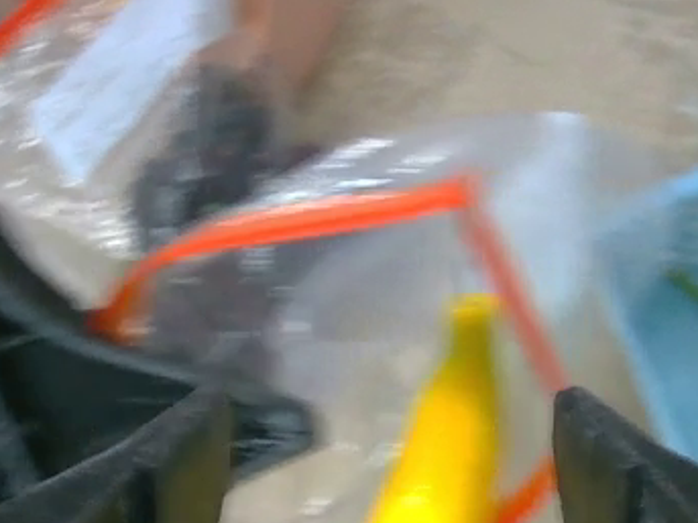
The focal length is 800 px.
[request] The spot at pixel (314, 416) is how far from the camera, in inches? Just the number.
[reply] 9.4
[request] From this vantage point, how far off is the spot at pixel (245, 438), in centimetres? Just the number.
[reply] 23.2
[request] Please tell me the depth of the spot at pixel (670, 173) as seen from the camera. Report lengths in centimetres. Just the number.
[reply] 42.5
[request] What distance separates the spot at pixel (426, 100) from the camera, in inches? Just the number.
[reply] 19.9
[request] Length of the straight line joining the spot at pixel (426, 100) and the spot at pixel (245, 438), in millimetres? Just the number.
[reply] 322
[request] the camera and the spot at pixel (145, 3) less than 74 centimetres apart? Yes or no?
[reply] Yes.
